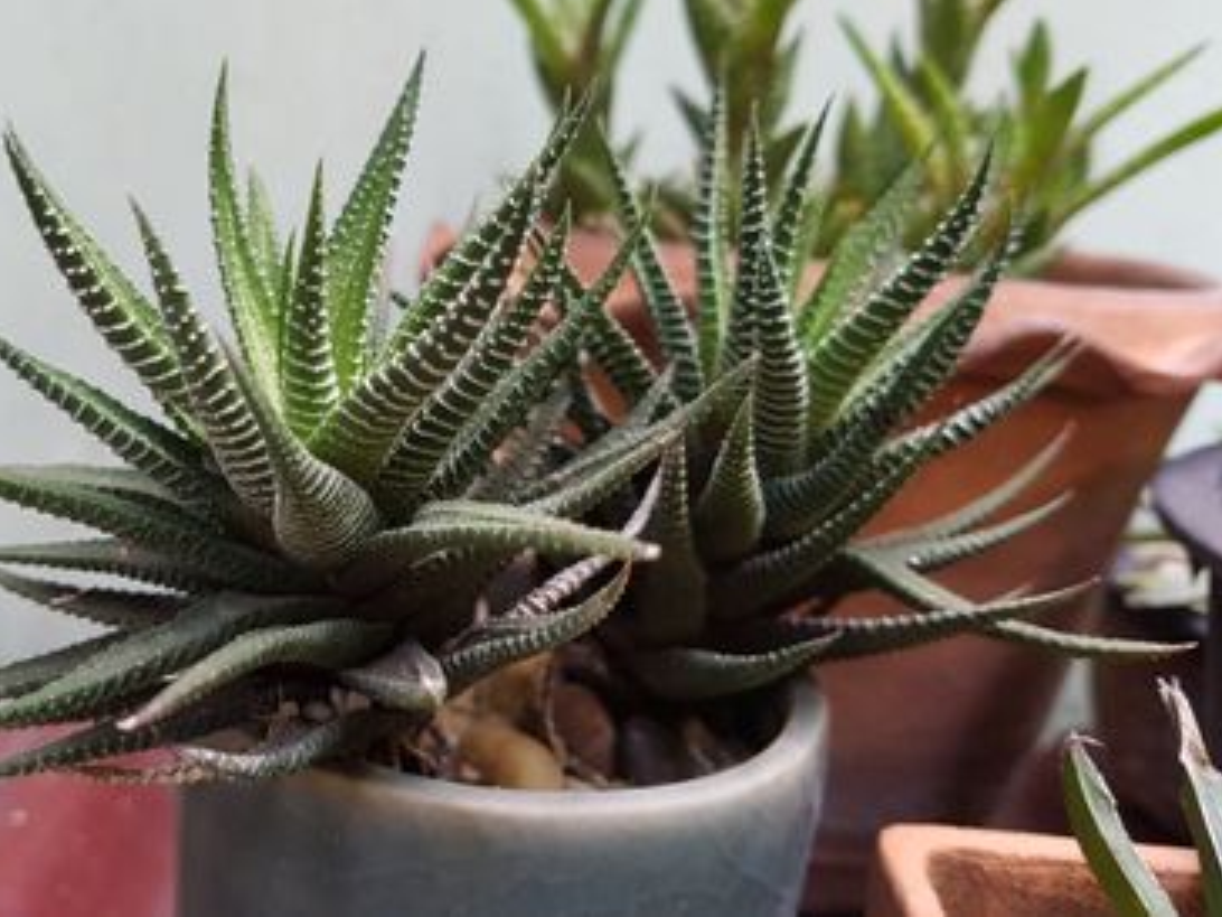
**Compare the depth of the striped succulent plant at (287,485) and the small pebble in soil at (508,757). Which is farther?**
The small pebble in soil.

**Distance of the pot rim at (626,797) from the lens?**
Approx. 37.3 cm.

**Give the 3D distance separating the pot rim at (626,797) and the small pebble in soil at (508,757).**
Approx. 3.9 cm.

